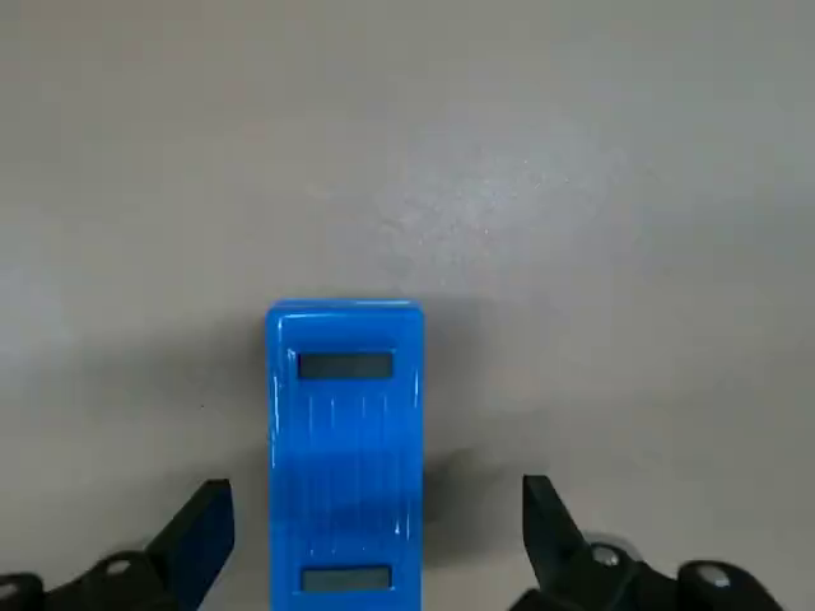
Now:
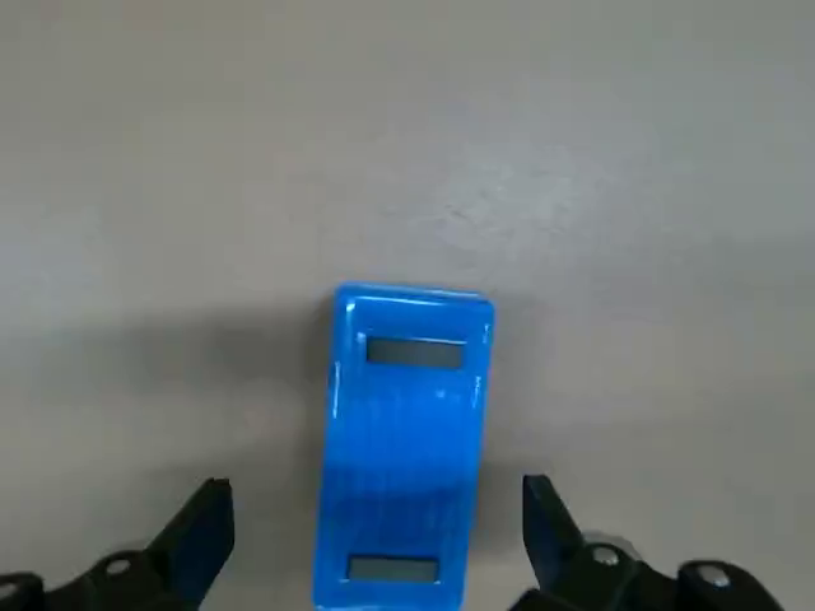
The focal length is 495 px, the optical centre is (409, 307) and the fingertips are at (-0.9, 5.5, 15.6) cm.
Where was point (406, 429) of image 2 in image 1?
[345, 440]
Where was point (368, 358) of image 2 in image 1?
[300, 375]
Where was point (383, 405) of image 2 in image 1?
[320, 419]
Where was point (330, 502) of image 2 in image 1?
[279, 517]
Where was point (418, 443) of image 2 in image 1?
[358, 453]
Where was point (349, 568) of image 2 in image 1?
[303, 580]
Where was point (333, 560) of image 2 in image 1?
[286, 573]
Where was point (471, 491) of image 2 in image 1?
[416, 497]
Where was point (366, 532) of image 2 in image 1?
[316, 544]
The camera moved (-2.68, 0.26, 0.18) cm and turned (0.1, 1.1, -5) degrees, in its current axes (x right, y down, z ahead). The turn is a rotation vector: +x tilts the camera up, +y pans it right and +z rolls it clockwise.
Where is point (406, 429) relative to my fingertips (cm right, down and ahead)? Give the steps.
In image 1: (345, 440)
Lens distortion: small
Without the rotation = (345, 440) rotated by (-0.1, -1.1, 5) degrees = (324, 435)
Parallax in x = 324 - 406 = -82 px
Pixels from centre = 324 - 409 = -85 px
Depth = (focal length * move right - pixels from centre * move ahead) / parallax = (495 * (-2.68) - (-85) * 0.18) / (-82) = (-1326.6 - (-15.3)) / (-82) = -1311.3 / (-82) = 16.0 cm
Right of the camera = (x - centre x) * depth / focal length = (406 - 409) * 16.0 / 495 = -0.1 cm
Down from the camera = (y - centre y) * depth / focal length = (429 - 307) * 16.0 / 495 = 3.9 cm
From the fingertips = (right, down, depth) - fingertips = (-0.1, 3.9, 16.0) - (-0.9, 5.5, 15.6) = (0.8, -1.6, 0.4) cm
Is that point where the fingertips would close? maybe
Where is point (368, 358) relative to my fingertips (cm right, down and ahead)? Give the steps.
In image 1: (300, 375)
Lens distortion: small
Without the rotation = (300, 375) rotated by (-0.1, -1.1, 5) degrees = (284, 366)
Parallax in x = 284 - 368 = -84 px
Pixels from centre = 284 - 409 = -125 px
Depth = (focal length * move right - pixels from centre * move ahead) / parallax = (495 * (-2.68) - (-125) * 0.18) / (-84) = (-1326.6 - (-22.5)) / (-84) = -1304.1 / (-84) = 15.5 cm
Right of the camera = (x - centre x) * depth / focal length = (368 - 409) * 15.5 / 495 = -1.3 cm
Down from the camera = (y - centre y) * depth / focal length = (358 - 307) * 15.5 / 495 = 1.6 cm
From the fingertips = (right, down, depth) - fingertips = (-1.3, 1.6, 15.5) - (-0.9, 5.5, 15.6) = (-0.4, -3.9, -0.1) cm
Is that point where the fingertips would close? no
